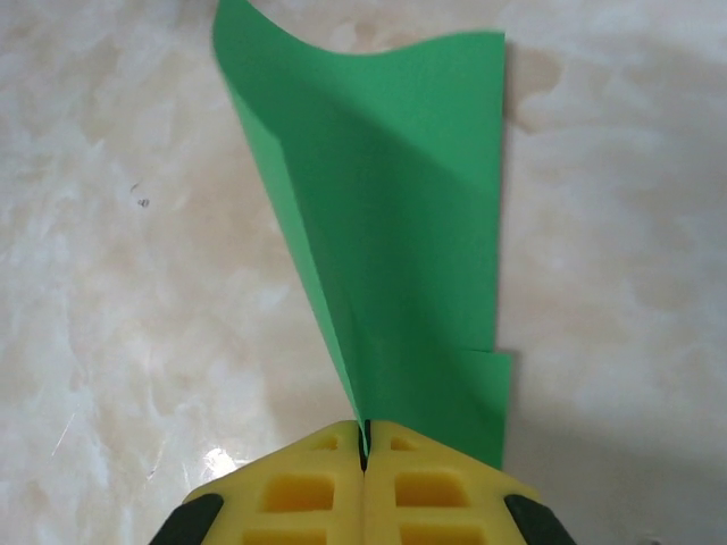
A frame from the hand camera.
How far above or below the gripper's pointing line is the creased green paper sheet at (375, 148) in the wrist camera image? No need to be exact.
up 49mm

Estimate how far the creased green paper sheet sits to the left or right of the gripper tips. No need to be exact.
right 3mm

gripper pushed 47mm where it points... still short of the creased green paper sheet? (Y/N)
Y

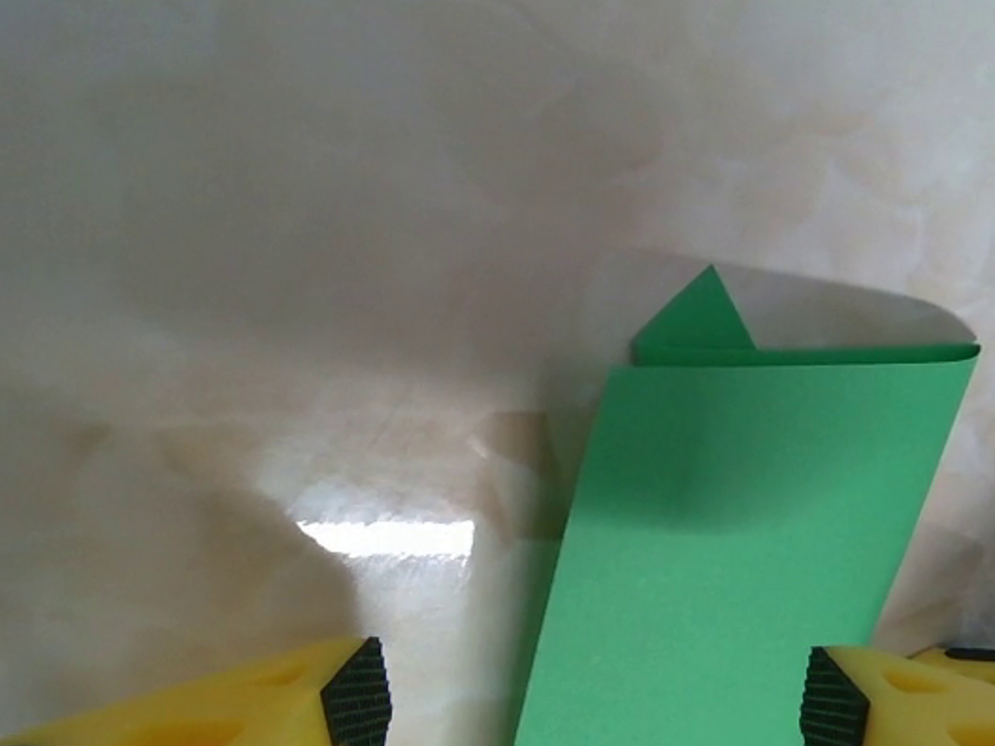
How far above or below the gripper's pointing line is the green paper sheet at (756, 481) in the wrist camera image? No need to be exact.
up 8mm

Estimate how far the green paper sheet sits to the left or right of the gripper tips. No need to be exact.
right 26mm

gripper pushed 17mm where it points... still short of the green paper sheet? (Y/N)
Y

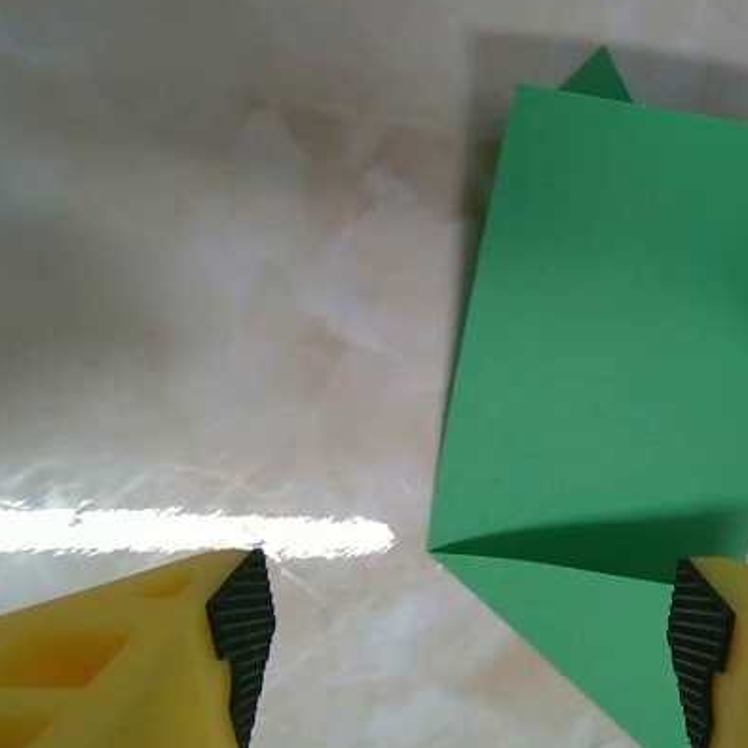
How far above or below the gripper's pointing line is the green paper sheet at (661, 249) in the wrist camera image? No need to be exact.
up 17mm

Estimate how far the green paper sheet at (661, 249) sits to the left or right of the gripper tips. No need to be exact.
right 39mm

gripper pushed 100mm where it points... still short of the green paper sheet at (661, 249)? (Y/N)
N

